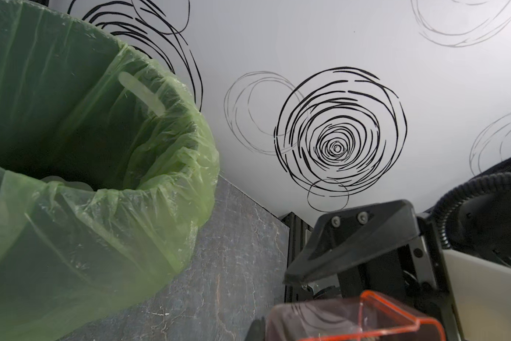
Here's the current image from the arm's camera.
| fingertips to the green-bagged bin at (x=45, y=99) (cm; count right and up and forward as positive) | [-24.6, 4.9, 21.5] |
